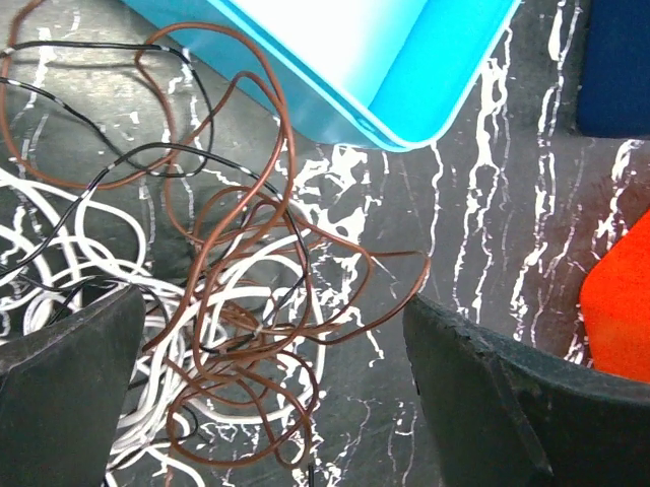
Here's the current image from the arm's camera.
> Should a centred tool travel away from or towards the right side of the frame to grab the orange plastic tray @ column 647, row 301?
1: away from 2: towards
2
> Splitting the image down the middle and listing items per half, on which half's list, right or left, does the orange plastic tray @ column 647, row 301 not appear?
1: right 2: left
2
